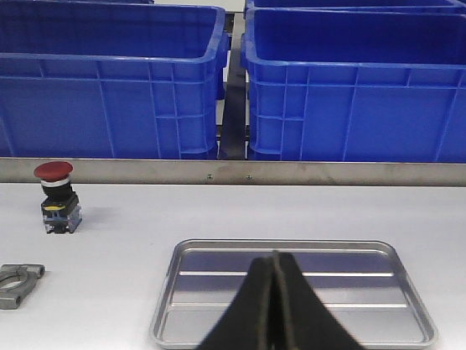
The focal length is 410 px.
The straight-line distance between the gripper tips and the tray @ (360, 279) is 32.0 centimeters.
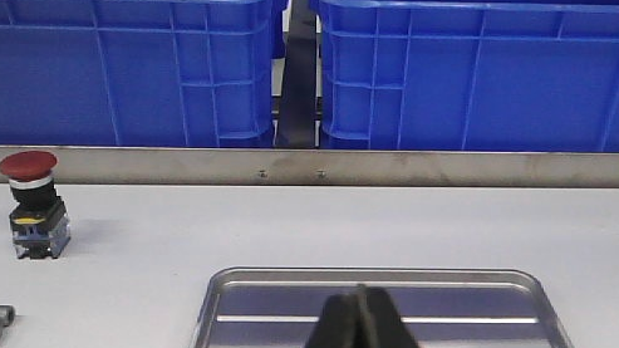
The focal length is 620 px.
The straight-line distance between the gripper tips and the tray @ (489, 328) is 31.9 centimeters.
